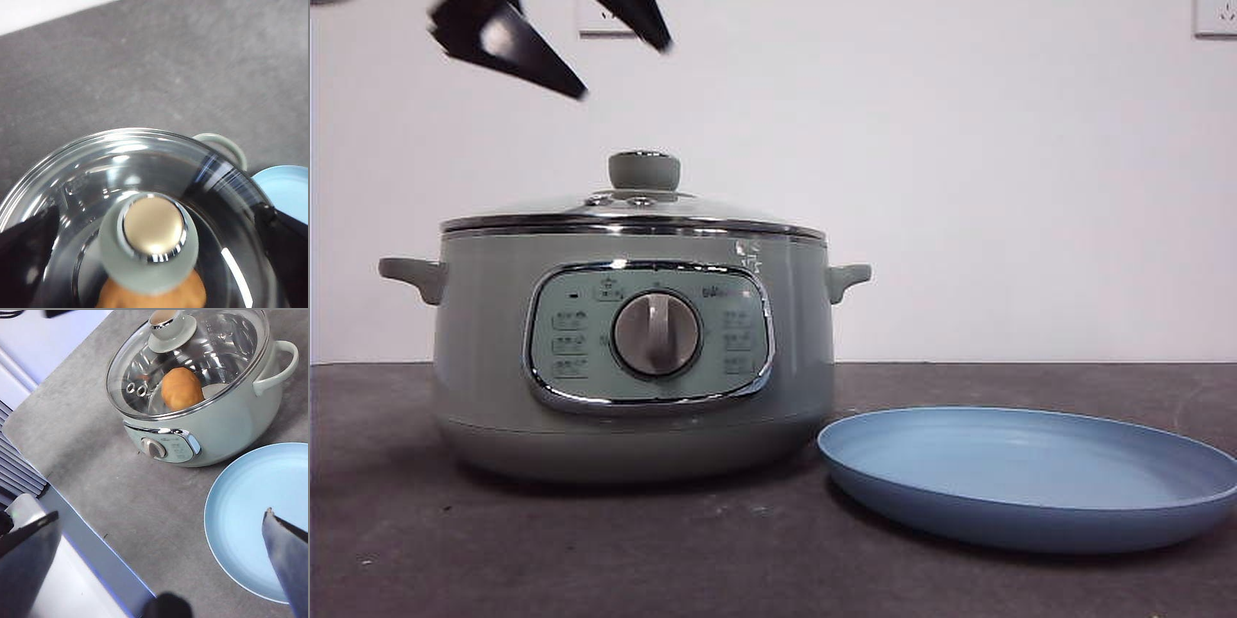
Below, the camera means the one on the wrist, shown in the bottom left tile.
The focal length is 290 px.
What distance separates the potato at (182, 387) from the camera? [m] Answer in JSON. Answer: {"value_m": 0.417}
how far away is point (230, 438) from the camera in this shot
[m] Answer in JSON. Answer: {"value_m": 0.383}
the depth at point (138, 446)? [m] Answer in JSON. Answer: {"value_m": 0.440}
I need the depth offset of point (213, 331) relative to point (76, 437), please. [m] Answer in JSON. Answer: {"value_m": -0.195}
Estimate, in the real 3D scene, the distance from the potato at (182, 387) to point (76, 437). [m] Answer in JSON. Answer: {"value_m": 0.309}
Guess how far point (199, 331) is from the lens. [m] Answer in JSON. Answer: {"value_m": 0.449}
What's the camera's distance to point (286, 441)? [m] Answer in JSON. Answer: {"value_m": 0.417}
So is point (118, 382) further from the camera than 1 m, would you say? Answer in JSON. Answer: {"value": false}
